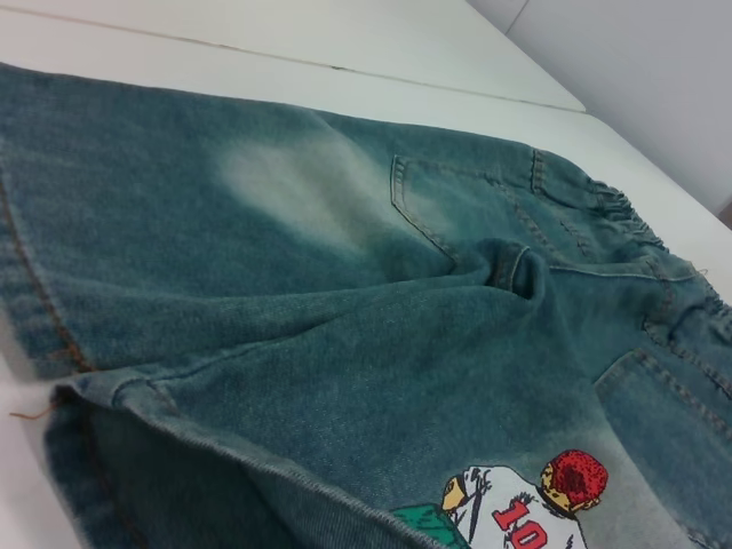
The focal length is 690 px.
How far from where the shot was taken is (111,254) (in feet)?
0.914

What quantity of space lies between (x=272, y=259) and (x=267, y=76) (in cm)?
20.8

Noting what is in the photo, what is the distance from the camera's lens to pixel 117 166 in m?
0.322

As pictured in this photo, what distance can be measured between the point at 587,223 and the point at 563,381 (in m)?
0.235

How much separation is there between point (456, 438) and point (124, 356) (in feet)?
0.463

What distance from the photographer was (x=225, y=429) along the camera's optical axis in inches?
9.31

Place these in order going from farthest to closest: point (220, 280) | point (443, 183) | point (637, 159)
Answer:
point (637, 159)
point (443, 183)
point (220, 280)

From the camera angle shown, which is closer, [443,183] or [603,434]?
[603,434]

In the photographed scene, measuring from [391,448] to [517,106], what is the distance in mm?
572

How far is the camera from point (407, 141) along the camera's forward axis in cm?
49.7

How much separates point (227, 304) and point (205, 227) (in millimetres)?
71

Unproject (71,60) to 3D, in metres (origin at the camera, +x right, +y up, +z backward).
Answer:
(-0.153, 0.117, -0.375)

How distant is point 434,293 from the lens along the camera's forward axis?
31.9 cm

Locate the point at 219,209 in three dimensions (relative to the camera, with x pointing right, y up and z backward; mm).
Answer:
(-68, 33, -337)

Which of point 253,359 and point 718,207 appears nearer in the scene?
point 253,359

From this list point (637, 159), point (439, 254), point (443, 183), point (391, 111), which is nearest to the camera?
point (439, 254)

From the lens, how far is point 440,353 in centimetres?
32.1

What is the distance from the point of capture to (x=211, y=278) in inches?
11.70

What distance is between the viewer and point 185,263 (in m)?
0.296

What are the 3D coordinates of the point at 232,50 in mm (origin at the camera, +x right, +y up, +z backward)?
(-88, 160, -491)

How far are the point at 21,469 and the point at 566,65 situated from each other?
93.0cm

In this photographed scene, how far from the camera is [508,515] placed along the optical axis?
0.278 meters

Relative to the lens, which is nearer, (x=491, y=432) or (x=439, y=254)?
(x=491, y=432)
